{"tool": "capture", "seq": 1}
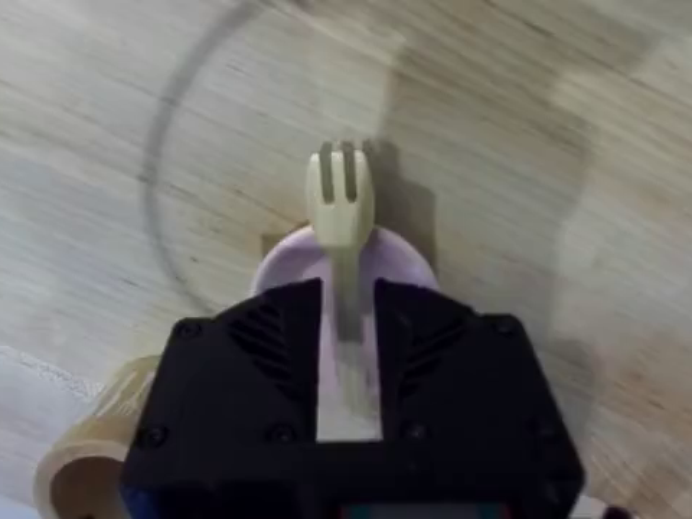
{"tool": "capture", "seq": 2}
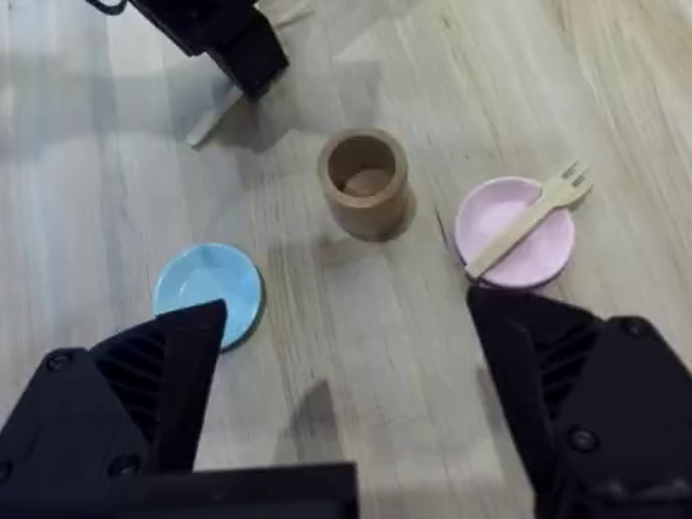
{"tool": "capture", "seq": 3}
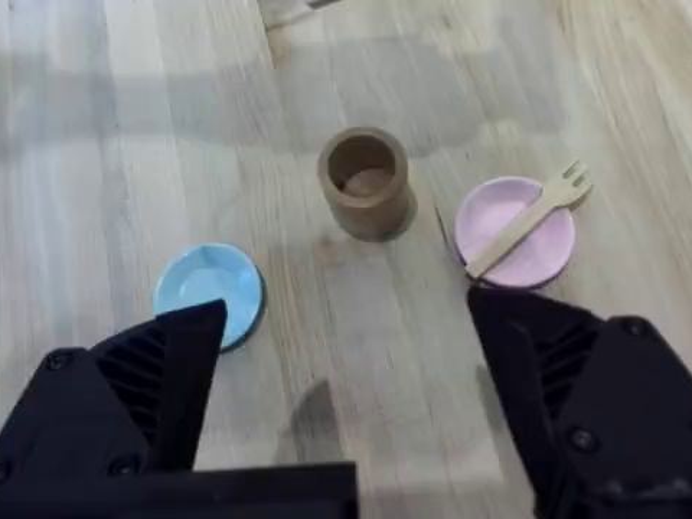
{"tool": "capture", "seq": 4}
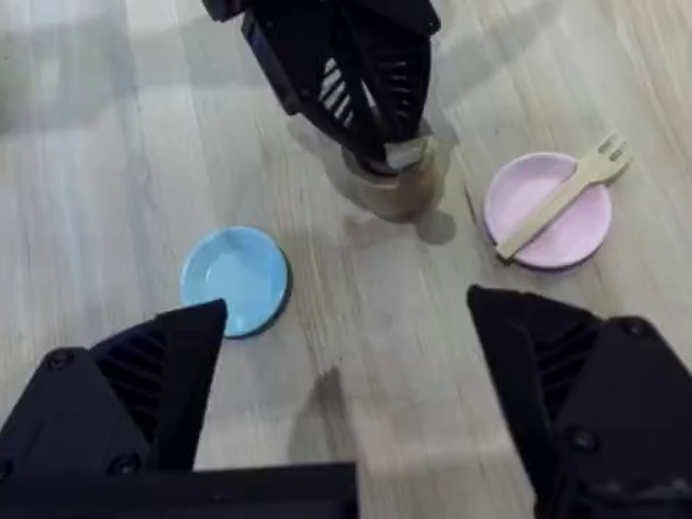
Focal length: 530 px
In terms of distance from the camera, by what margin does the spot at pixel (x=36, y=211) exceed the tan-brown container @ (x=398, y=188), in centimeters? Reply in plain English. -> Taking the tan-brown container @ (x=398, y=188) as the reference, the spot at pixel (x=36, y=211) is farther away by 10.5cm.
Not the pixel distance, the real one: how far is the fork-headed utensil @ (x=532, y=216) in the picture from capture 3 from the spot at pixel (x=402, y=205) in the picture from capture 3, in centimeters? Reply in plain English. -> Straight-line distance, the fork-headed utensil @ (x=532, y=216) in the picture from capture 3 to the spot at pixel (x=402, y=205) in the picture from capture 3: 8.7cm.
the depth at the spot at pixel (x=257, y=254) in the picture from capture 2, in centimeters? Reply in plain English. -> Looking through the camera, the spot at pixel (x=257, y=254) in the picture from capture 2 is about 39.0cm away.
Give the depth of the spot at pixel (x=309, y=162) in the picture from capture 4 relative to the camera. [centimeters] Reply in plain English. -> Measured from the camera, the spot at pixel (x=309, y=162) in the picture from capture 4 is 39.6cm away.
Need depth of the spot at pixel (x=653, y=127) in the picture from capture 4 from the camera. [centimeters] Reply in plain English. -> The estimated depth of the spot at pixel (x=653, y=127) in the picture from capture 4 from the camera is 35.8cm.
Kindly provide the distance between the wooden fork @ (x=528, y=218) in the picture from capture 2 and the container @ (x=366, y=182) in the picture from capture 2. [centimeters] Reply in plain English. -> Going straight from the wooden fork @ (x=528, y=218) in the picture from capture 2 to the container @ (x=366, y=182) in the picture from capture 2 covers 11.4cm.
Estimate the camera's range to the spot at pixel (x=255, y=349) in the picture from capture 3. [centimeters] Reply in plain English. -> The image puts the spot at pixel (x=255, y=349) in the picture from capture 3 at a depth of 37.0cm.
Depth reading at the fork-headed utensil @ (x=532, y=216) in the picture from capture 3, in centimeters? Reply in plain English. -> The image puts the fork-headed utensil @ (x=532, y=216) in the picture from capture 3 at a depth of 35.5cm.
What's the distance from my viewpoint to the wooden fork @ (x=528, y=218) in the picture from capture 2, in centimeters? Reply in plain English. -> Relative to the camera, the wooden fork @ (x=528, y=218) in the picture from capture 2 sits at a depth of 35.8cm.
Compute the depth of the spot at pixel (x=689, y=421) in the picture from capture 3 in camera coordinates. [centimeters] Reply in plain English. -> Relative to the camera, the spot at pixel (x=689, y=421) in the picture from capture 3 sits at a depth of 10.8cm.
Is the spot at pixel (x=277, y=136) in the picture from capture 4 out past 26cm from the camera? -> Yes
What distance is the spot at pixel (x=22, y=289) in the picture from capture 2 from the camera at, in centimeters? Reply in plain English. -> Seen from the camera, the spot at pixel (x=22, y=289) in the picture from capture 2 lies at a depth of 40.5cm.
